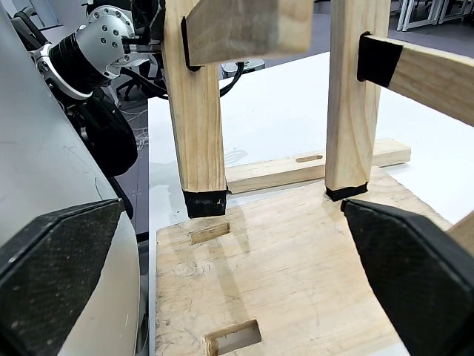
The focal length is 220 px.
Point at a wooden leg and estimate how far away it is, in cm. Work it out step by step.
Location: (352, 109)
Opposite edges: (329, 98), (378, 100)
Span in the image = √((378 - 329)² + (100 - 98)²) = 49 px
Physical span ≈ 3.7 cm
Depth = focal length × physical span / span in the image = 220 × 3.7 / 49 = 16.6 cm
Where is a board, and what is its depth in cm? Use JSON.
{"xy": [285, 274], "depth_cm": 16.5}
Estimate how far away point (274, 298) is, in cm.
15.4
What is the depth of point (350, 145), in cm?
18.8
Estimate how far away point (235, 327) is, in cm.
14.7
